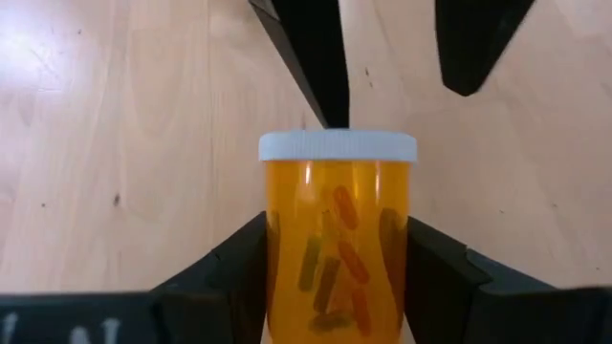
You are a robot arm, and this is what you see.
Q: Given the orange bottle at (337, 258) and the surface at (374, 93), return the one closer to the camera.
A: The orange bottle at (337, 258) is closest.
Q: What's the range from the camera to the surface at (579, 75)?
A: Looks like 149 mm.
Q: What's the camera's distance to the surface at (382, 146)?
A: Estimated at 71 mm.
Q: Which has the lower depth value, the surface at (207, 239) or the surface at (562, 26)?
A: The surface at (207, 239), by the look of it.
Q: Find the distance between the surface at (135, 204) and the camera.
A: Estimated at 136 mm.
